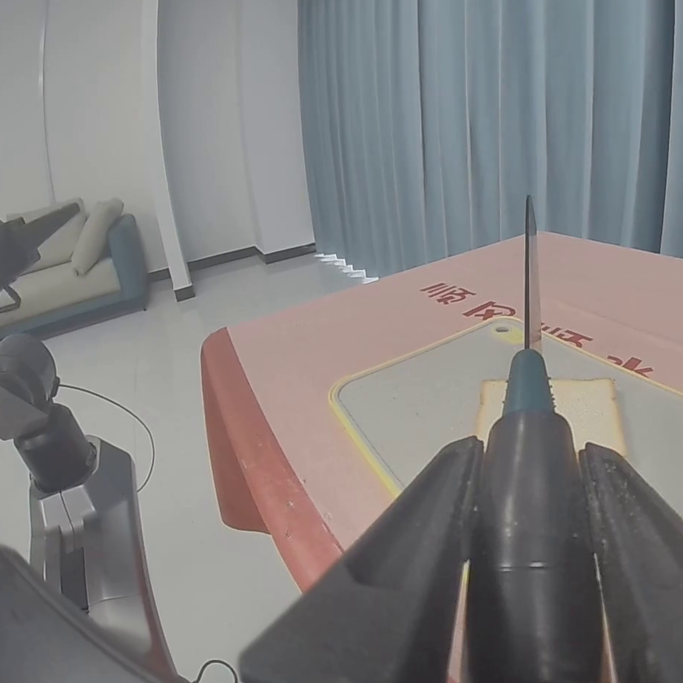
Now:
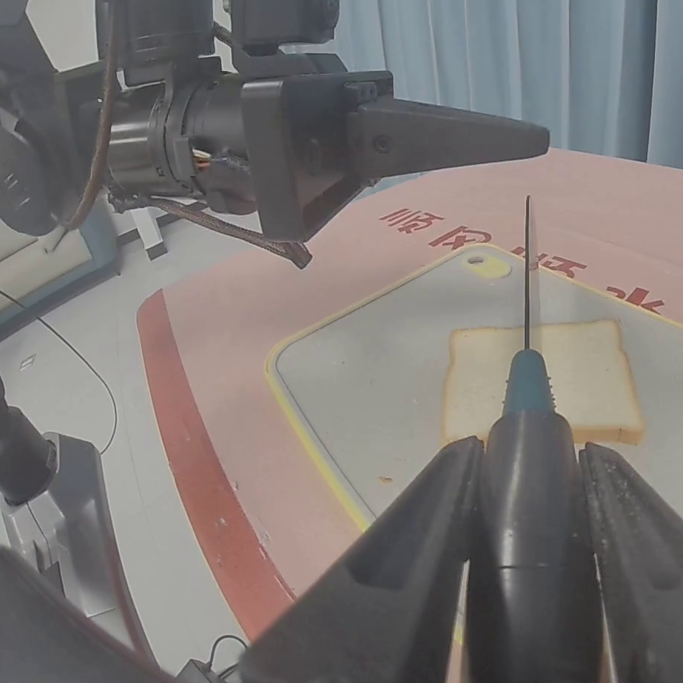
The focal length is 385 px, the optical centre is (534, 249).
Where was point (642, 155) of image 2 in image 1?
[655, 245]
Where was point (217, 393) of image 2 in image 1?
[285, 413]
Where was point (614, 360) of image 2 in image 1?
[606, 407]
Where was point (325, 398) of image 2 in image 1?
[380, 422]
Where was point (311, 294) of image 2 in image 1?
[365, 345]
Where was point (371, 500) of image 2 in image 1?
hidden
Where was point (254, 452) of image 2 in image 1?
[320, 457]
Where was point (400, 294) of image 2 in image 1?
[440, 351]
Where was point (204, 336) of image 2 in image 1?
[271, 369]
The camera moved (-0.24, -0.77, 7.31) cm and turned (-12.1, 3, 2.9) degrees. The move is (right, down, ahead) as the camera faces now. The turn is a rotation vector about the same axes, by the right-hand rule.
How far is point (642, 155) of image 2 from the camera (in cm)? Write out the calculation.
Same point in image 1: (655, 245)
Lens distortion: small
Corrected for the turn = (655, 245) rotated by (12.1, -3, -2.9) degrees = (634, 157)
Parallax in x = 634 - 642 = -8 px, too small to triangulate
Depth: about 105.4 cm
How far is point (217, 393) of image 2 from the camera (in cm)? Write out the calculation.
Same point in image 1: (285, 413)
Lens distortion: too large to triangulate
Depth: about 18.6 cm
